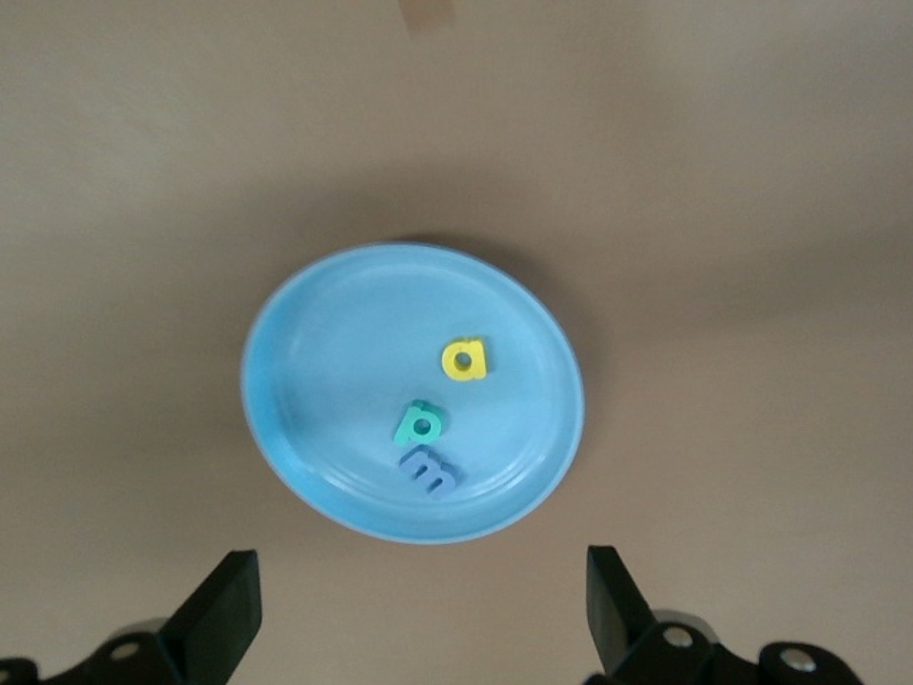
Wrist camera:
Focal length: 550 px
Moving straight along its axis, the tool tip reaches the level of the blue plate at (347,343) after 0.17 m.
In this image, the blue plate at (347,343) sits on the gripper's left.
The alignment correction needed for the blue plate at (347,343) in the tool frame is 0.06 m to the left and 0.05 m up.
